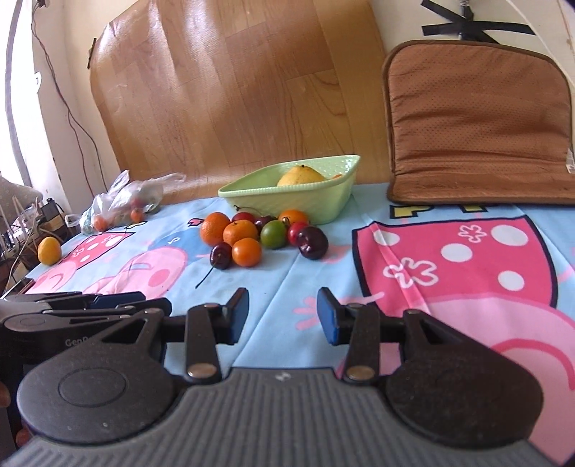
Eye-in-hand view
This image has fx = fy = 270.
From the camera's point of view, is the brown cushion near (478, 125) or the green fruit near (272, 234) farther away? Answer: The brown cushion, it's more distant.
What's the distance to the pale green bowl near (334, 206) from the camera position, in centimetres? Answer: 28.9 cm.
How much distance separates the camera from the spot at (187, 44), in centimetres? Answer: Roughly 41.7 cm from the viewpoint.
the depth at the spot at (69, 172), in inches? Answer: I'd say 25.3 in.
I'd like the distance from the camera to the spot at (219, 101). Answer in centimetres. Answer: Maybe 46.4 cm.
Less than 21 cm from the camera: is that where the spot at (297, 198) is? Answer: no
